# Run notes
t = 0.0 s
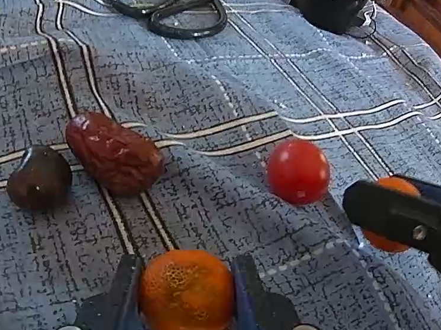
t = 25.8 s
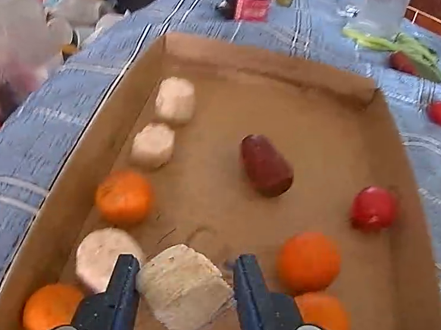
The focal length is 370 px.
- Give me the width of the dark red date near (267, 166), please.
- 1.1 inches.
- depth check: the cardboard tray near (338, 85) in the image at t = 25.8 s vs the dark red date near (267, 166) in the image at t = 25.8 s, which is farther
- The cardboard tray.
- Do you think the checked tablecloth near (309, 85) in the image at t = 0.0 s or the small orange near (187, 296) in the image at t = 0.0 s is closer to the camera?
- The small orange.
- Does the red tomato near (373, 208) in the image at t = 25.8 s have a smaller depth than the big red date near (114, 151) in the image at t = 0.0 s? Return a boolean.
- False
